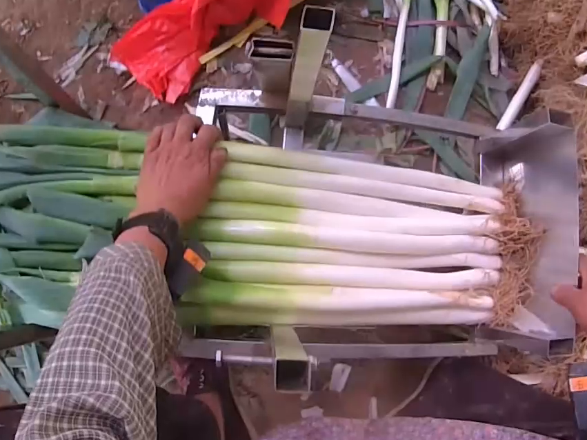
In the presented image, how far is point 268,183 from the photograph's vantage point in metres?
0.509

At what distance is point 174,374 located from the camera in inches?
26.42

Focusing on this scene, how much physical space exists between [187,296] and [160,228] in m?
0.086

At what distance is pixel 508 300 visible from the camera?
494mm

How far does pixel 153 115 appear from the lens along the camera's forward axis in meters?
0.754

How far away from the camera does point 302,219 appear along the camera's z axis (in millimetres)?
501

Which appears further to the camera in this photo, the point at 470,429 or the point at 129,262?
the point at 470,429

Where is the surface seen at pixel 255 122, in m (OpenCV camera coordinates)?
(-0.070, -0.172, 0.742)

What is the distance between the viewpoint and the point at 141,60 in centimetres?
71.3

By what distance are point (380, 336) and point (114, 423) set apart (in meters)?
0.553

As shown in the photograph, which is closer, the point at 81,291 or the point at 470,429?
the point at 81,291

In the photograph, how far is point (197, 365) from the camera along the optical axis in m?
0.641

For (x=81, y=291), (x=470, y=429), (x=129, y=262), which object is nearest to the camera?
(x=81, y=291)

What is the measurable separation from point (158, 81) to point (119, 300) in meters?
0.557

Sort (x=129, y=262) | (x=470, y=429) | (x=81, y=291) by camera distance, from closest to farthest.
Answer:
(x=81, y=291) → (x=129, y=262) → (x=470, y=429)

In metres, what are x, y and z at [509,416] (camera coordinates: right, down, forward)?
(0.283, 0.263, 0.470)

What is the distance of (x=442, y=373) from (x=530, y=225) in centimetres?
31.6

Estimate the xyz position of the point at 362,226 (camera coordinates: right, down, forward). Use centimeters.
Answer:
(8.2, 0.8, 50.0)

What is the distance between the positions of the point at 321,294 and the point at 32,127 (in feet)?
1.464

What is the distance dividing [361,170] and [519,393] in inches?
14.83

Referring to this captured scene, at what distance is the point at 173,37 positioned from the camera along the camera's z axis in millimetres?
715

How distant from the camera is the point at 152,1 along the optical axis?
0.749 meters
